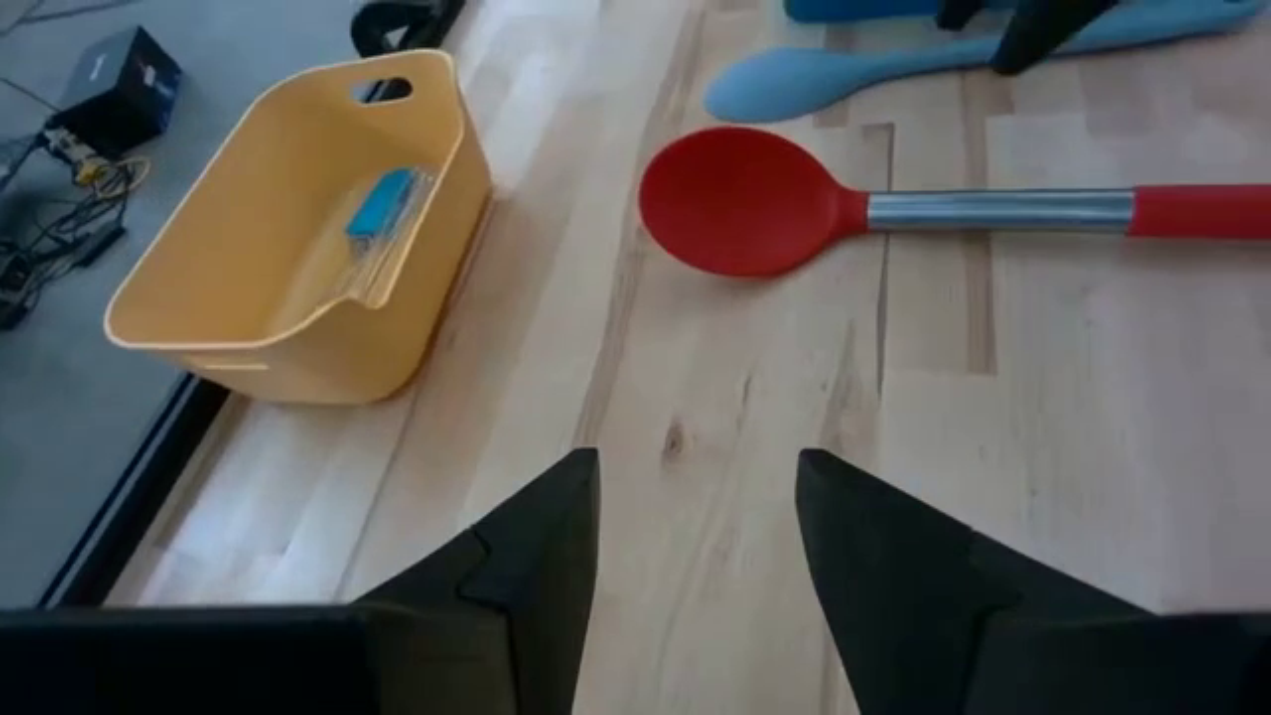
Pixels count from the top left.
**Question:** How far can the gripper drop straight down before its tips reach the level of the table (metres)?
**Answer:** 0.148 m

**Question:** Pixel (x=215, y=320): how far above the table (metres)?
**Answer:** 0.036 m

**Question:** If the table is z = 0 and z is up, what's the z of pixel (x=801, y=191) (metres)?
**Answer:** 0.021 m

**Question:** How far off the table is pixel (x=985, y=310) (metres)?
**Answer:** 0.000 m

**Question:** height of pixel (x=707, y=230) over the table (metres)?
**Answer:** 0.025 m

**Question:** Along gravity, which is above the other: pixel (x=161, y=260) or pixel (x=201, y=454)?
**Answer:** Pixel (x=161, y=260)

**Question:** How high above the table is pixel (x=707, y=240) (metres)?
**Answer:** 0.022 m

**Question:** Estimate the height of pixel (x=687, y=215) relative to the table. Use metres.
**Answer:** 0.032 m

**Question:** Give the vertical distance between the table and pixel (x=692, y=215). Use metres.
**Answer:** 0.031 m

